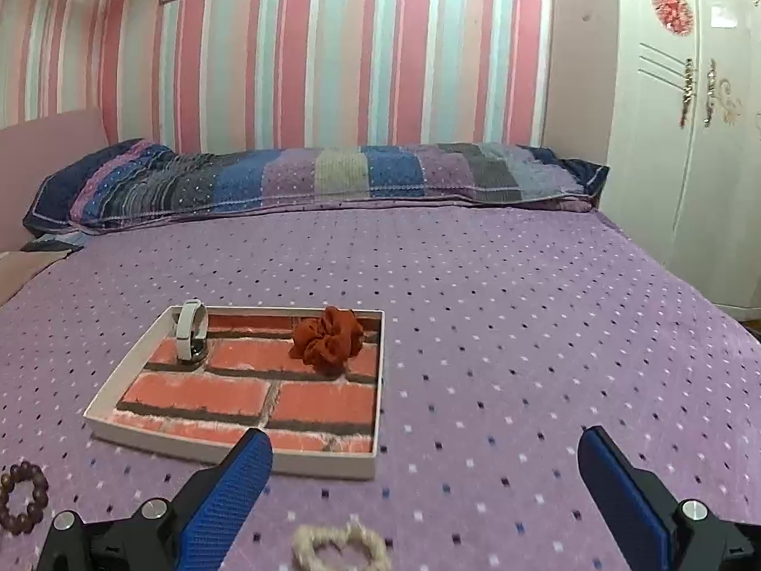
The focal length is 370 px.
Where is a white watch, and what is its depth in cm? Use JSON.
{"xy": [189, 328], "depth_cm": 41.3}
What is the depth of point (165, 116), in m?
1.295
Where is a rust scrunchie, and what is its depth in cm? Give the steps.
Pixel: (329, 338)
Edges: (292, 331), (362, 347)
Size in pixels = √((362 - 292)² + (347 - 331)²) = 72 px
Physical size ≈ 8.8 cm
Depth = focal length · physical size / size in pixels = 370 · 8.8 / 72 = 45.2 cm
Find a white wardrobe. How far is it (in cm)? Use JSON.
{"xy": [705, 124], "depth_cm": 99.4}
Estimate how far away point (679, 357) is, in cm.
47.4
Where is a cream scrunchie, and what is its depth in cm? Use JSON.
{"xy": [346, 564], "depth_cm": 23.6}
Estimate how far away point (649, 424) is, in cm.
36.3
